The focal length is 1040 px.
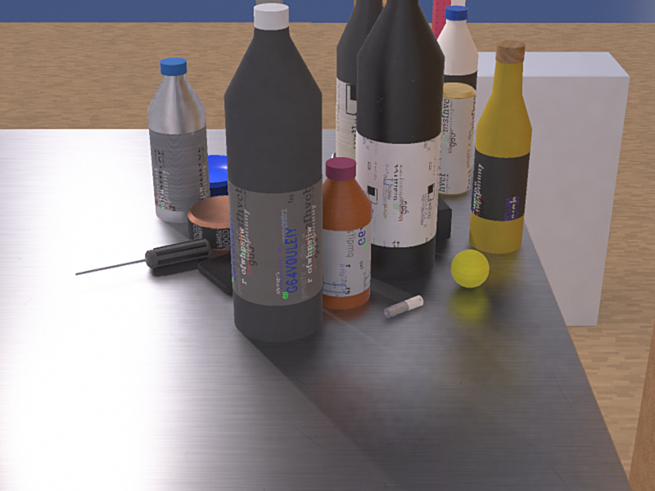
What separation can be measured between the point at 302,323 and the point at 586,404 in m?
0.273

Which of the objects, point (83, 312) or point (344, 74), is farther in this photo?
point (344, 74)

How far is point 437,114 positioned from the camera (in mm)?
1047

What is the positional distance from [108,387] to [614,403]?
1.793 m

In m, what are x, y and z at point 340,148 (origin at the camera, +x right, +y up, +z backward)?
(0.016, 0.119, -1.281)

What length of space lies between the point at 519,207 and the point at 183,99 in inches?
15.63

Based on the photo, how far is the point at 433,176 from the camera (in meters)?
1.074

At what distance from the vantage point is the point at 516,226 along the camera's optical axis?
1.157 meters

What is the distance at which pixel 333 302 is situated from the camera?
1.050m

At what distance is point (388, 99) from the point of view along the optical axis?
102.1 cm

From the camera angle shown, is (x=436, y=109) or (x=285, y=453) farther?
(x=436, y=109)

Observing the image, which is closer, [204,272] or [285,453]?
[285,453]

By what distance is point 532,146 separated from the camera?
2.562 meters

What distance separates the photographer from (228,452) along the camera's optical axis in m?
0.845

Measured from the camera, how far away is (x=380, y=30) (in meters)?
1.016

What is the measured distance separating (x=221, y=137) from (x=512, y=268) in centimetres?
54.0

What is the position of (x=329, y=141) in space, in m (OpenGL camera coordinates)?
(0.003, 0.147, -1.482)
